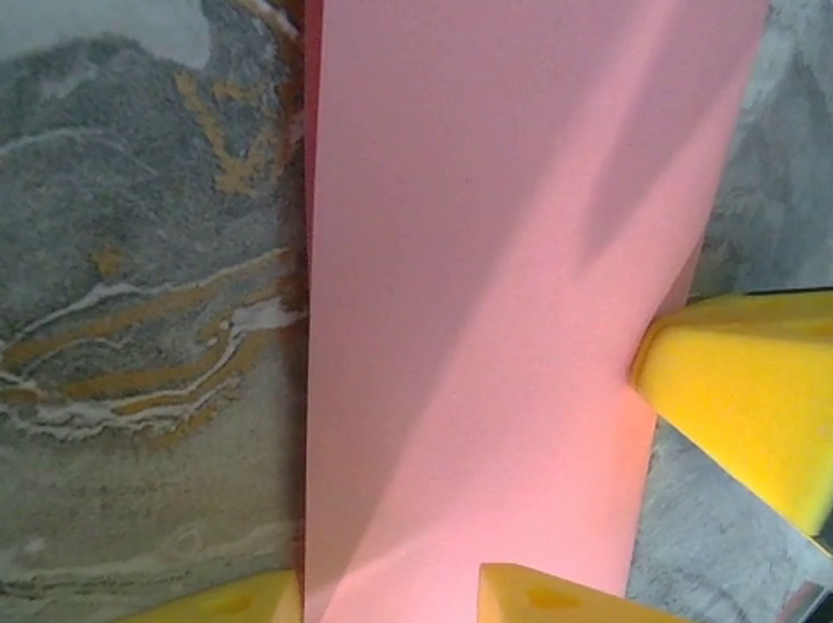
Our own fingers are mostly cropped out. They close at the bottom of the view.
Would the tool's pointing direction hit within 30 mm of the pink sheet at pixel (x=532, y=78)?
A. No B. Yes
A
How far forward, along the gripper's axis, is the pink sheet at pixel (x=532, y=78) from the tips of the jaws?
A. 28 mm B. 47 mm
A
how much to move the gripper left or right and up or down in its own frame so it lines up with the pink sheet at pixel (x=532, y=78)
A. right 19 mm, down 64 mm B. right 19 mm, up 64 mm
B
